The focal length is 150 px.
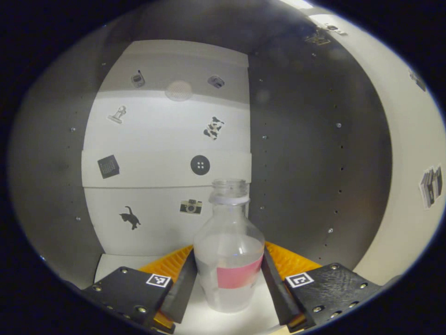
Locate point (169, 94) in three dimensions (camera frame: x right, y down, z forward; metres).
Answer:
(-0.117, -0.177, 0.267)

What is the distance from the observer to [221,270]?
88 millimetres

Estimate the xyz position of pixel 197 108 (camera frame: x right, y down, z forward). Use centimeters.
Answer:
(-5.5, -14.5, 29.3)

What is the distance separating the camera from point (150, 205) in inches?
9.76

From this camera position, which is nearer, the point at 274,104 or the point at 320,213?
the point at 320,213

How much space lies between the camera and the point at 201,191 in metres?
0.29

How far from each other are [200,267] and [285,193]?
0.20 meters

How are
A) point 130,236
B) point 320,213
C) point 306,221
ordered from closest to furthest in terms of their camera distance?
point 320,213 < point 306,221 < point 130,236

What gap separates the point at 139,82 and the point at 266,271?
40.3cm

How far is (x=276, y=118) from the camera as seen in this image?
26.0 centimetres

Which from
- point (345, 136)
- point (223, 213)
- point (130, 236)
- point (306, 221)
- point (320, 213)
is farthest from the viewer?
point (130, 236)

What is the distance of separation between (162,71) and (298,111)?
311mm

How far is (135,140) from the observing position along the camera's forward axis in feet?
0.78

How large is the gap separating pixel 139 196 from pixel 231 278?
0.23 meters

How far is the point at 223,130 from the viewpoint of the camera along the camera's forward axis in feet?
1.03

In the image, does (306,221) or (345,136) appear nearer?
(345,136)

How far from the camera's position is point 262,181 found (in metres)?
0.30

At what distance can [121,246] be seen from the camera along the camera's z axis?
0.707 feet

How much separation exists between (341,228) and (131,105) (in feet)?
1.39

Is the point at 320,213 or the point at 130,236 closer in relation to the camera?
the point at 320,213

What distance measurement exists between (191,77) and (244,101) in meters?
0.15

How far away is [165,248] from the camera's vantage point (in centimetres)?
25.7

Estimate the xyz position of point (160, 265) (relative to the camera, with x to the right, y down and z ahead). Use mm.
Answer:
(-51, 89, 86)
